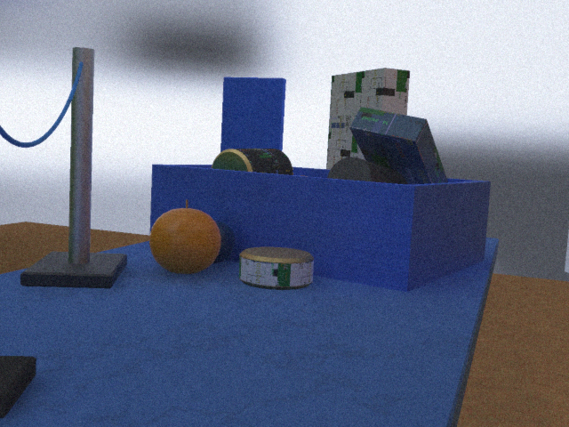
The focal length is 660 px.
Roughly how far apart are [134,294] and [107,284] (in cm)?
3.6

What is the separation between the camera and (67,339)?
505 millimetres

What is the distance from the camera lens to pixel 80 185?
71.7 centimetres

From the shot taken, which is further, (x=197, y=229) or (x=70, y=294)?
(x=197, y=229)

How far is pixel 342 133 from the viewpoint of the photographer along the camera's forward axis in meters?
1.253

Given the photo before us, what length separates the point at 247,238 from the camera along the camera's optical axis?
2.825ft

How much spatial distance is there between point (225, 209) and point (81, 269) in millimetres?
238

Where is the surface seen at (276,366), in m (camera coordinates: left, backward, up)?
(0.006, -0.471, -0.109)

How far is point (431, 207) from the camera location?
78.3 centimetres

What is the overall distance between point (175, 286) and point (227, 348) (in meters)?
0.215

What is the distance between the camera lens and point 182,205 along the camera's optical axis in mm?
919

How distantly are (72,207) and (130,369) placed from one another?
0.321m

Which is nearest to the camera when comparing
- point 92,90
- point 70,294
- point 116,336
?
point 116,336

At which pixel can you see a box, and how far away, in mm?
[398,145], 861 mm

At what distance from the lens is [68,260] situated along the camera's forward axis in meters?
0.729

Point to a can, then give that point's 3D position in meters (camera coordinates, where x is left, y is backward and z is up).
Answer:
[276,268], at (0.009, -0.712, -0.059)

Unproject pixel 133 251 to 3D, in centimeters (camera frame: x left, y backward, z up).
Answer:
(20.9, -91.2, -5.3)

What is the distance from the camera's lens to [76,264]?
721mm

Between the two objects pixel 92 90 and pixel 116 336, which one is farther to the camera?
pixel 92 90
